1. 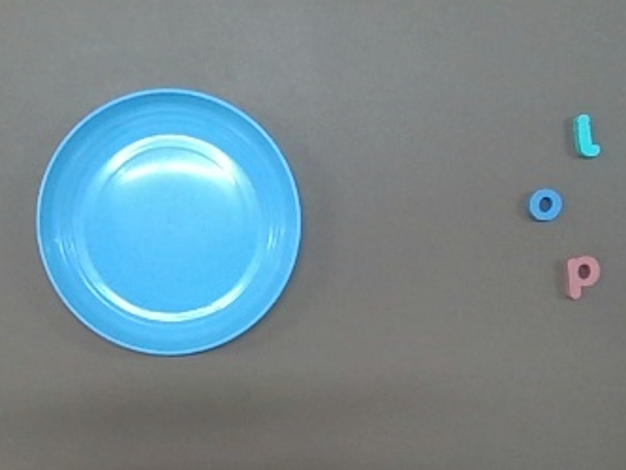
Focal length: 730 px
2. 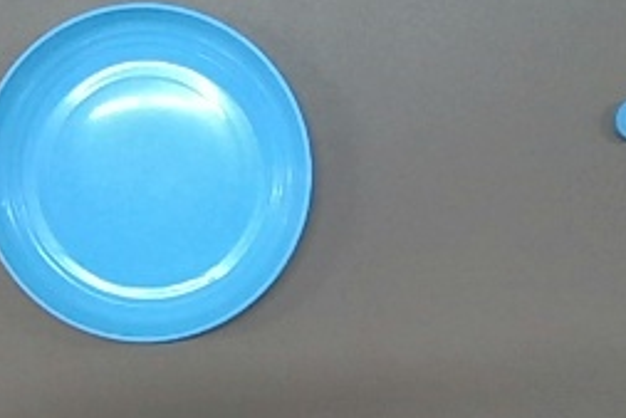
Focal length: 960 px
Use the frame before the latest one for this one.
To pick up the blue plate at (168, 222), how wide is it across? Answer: ~8 inches
